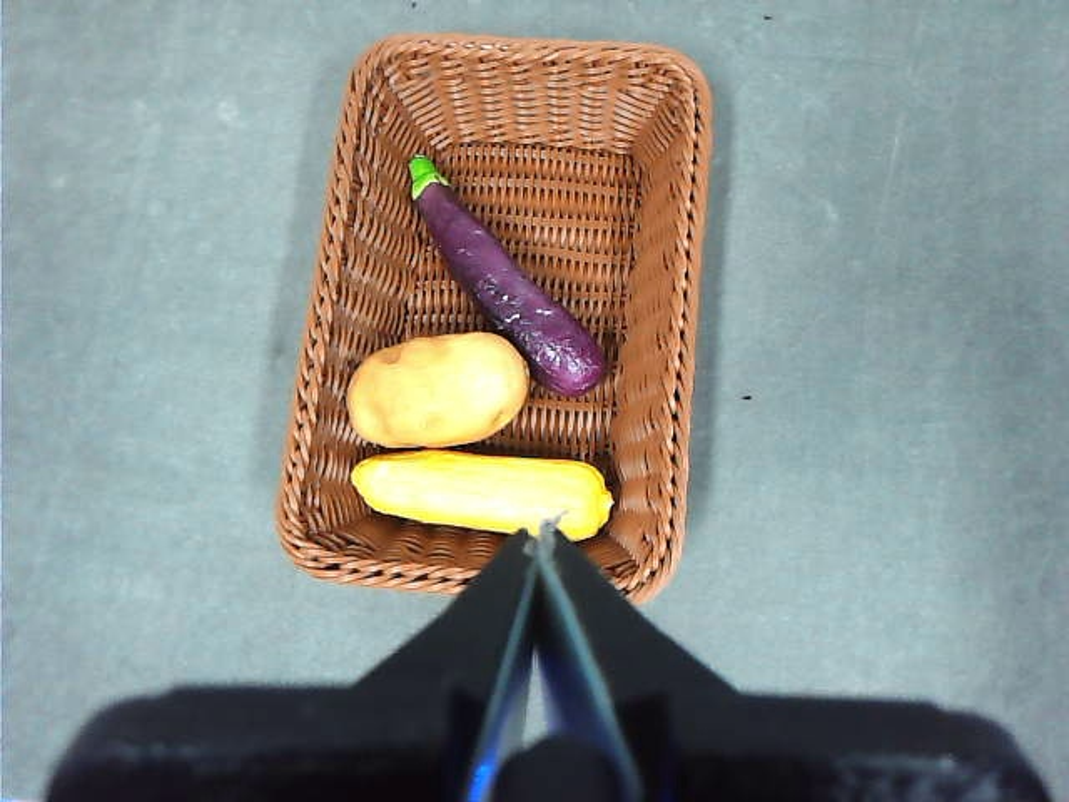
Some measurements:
Lengthwise, the long yellow vegetable seen at (498,493) comes in at around 5 in.
Lengthwise, the tan potato seen at (451,388) comes in at around 4 in.
Ranking the long yellow vegetable seen at (498,493) and the brown wicker basket seen at (573,142) by depth, the farther comes out as the brown wicker basket.
The span of the tan potato seen at (451,388) from edge to edge is 2 in.
